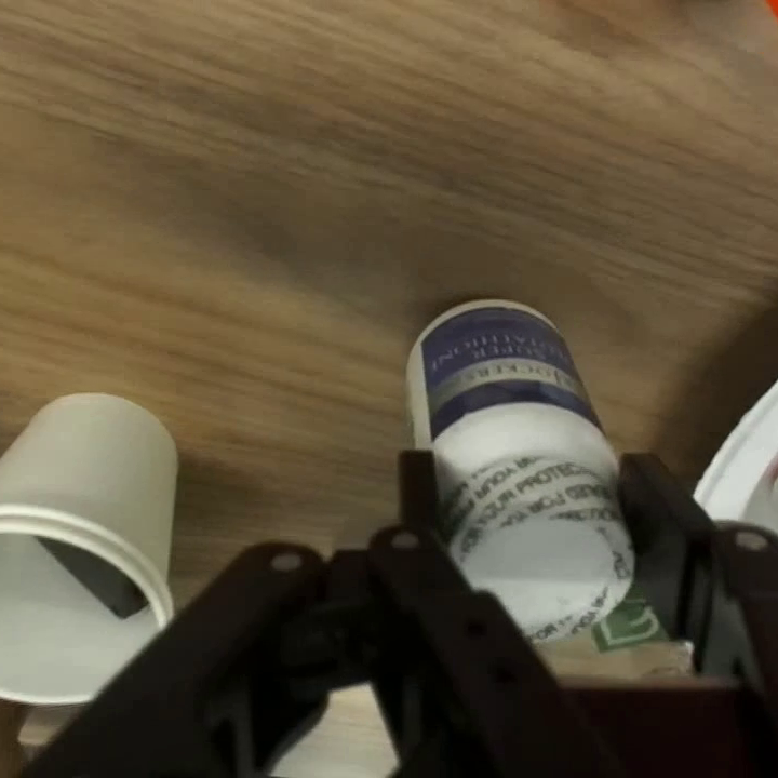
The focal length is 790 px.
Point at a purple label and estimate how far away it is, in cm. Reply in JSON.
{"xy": [509, 366], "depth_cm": 18.6}
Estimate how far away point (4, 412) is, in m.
0.230
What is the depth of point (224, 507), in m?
0.253
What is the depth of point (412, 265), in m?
0.213
